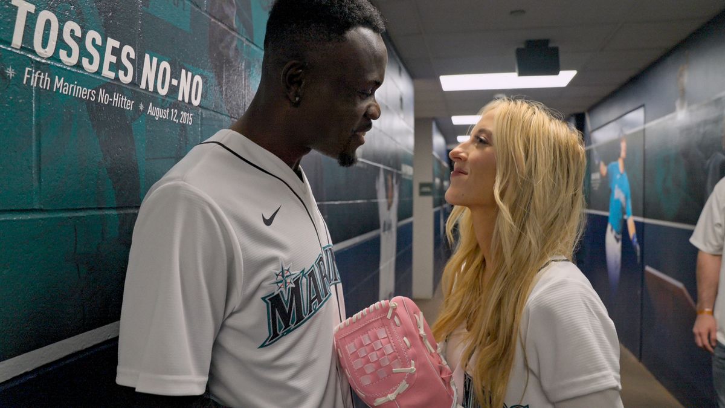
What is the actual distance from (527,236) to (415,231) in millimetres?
6919

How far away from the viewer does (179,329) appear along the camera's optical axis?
82 centimetres

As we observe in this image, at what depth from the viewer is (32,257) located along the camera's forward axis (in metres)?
0.86

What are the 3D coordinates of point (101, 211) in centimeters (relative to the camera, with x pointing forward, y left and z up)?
(101, 53, -1)

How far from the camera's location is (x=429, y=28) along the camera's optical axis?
366cm

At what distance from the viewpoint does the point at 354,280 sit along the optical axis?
117 inches

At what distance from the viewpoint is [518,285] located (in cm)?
122

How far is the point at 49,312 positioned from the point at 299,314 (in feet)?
1.49

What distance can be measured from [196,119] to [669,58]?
14.0ft

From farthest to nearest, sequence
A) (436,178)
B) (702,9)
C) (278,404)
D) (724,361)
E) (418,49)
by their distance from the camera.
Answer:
1. (436,178)
2. (418,49)
3. (702,9)
4. (724,361)
5. (278,404)

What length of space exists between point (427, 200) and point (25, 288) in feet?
24.8

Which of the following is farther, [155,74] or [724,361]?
[724,361]

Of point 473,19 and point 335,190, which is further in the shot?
point 473,19

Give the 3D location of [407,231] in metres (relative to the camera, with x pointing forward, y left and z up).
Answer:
(5.70, -0.52, -0.32)

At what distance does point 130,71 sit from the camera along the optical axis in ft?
3.51

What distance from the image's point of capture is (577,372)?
1.04 m

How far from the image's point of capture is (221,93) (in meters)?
1.47

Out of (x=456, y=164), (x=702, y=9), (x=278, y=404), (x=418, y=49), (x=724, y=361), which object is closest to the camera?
(x=278, y=404)

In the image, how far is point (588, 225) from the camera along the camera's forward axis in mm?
7293

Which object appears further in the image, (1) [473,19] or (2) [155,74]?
(1) [473,19]

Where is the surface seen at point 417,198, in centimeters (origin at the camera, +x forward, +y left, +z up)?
(823, -92, 9)

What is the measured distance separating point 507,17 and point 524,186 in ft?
8.12

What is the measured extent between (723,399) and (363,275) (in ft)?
6.42
